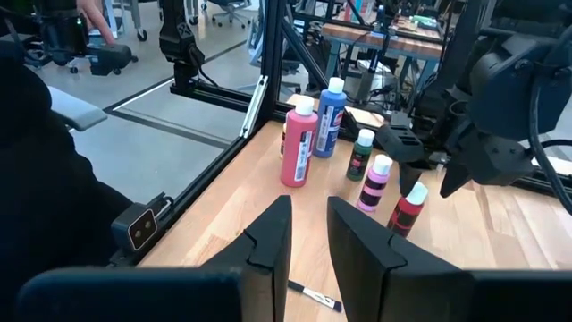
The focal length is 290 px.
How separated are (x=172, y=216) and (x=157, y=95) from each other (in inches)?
97.93

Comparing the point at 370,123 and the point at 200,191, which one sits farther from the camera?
the point at 370,123

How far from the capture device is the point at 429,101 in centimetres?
55.7

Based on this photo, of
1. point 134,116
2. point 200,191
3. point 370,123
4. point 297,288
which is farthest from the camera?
point 134,116

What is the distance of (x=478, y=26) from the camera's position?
0.272 meters

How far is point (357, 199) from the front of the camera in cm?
52.4

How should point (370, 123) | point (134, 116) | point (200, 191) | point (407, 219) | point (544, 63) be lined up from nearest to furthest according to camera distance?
point (544, 63)
point (407, 219)
point (200, 191)
point (370, 123)
point (134, 116)

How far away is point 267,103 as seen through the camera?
2.280 ft

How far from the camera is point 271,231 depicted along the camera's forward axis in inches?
2.94

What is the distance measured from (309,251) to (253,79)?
2.935m

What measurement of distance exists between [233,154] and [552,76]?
1.613 ft

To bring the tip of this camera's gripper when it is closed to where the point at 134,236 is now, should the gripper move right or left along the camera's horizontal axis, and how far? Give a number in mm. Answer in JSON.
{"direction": "left", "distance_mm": 200}

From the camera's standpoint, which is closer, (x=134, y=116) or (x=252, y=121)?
(x=252, y=121)

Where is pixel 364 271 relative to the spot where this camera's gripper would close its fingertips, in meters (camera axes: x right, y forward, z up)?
(0.009, -0.038, -0.009)

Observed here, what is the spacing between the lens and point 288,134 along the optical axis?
0.478m

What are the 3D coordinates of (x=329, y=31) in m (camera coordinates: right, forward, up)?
(0.272, 1.764, 0.773)

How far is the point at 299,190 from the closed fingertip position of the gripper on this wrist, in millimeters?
419

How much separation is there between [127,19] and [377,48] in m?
3.224

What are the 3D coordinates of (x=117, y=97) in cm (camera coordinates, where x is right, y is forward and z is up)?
(-145.6, 251.4, 53.6)

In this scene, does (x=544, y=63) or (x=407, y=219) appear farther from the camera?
(x=407, y=219)

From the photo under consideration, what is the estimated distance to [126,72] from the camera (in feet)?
9.791

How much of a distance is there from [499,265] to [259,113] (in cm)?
53.4

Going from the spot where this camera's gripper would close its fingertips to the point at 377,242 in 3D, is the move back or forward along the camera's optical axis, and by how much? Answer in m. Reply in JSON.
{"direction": "back", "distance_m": 0.040}

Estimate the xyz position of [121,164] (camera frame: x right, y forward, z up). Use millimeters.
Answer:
(-1017, 1805, -34)

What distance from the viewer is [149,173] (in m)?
1.771

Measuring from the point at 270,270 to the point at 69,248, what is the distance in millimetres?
444

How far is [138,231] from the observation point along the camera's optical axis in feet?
1.216
